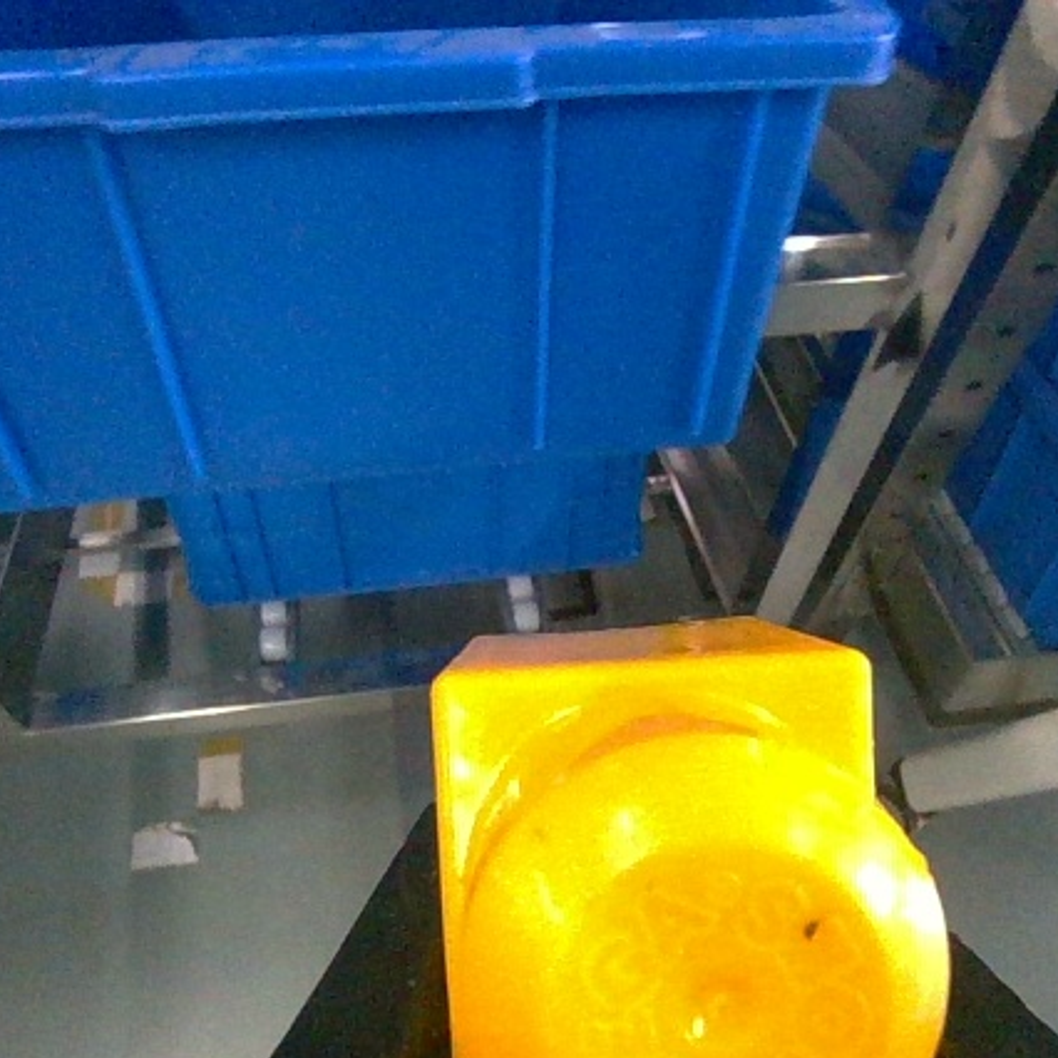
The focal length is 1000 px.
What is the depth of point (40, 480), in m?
0.39
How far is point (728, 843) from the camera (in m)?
0.06
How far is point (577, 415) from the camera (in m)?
0.40
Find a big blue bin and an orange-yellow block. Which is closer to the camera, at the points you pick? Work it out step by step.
Big blue bin: pixel (311, 247), depth ≈ 32.7 cm
Orange-yellow block: pixel (686, 917), depth ≈ 6.1 cm
Comparison: 6.1 < 32.7
Closer: orange-yellow block
